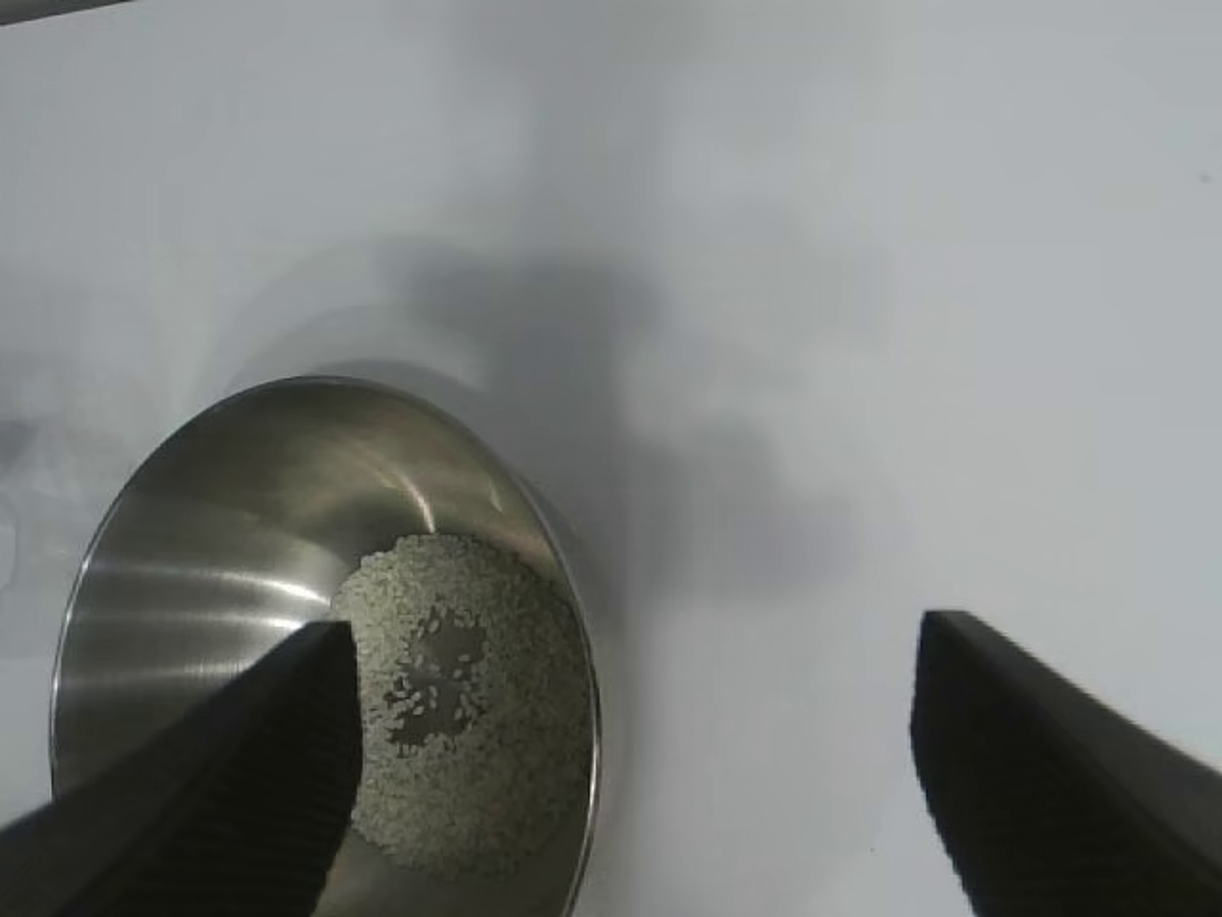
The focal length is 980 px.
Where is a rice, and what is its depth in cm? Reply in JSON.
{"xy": [468, 640], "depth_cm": 35.5}
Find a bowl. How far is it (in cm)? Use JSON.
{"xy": [226, 545], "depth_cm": 33.7}
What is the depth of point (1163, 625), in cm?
28.6
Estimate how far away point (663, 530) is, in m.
0.343
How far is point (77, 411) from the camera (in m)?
0.450
